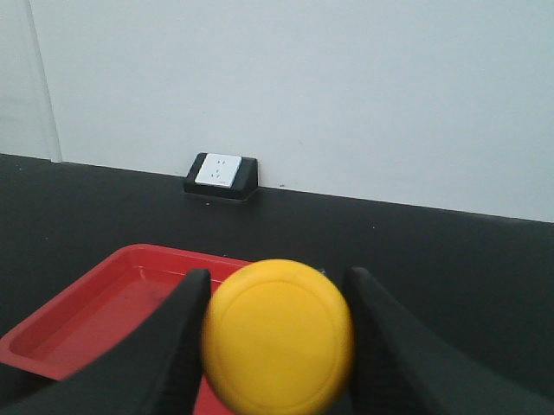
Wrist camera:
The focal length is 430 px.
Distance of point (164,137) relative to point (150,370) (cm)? 101.7 centimetres
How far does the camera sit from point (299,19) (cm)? 83.4 centimetres
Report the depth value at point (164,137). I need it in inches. 41.0 inches
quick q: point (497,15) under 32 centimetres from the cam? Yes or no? no
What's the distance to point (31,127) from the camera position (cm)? 116.7 centimetres
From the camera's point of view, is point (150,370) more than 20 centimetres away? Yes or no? no
